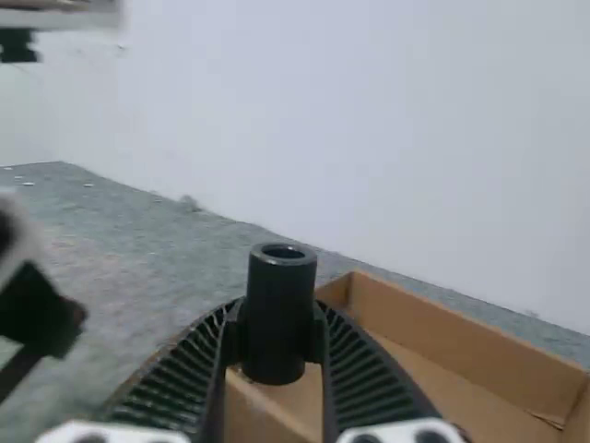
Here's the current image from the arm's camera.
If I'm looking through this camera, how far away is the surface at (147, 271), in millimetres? 358 millimetres or so.
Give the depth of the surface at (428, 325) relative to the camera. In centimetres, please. It's 29 centimetres away.
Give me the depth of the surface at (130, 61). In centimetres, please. Its depth is about 54 centimetres.
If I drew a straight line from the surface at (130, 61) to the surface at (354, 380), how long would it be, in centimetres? Somewhere around 56 centimetres.
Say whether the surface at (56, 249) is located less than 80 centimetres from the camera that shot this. yes
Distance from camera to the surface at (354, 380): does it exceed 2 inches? yes
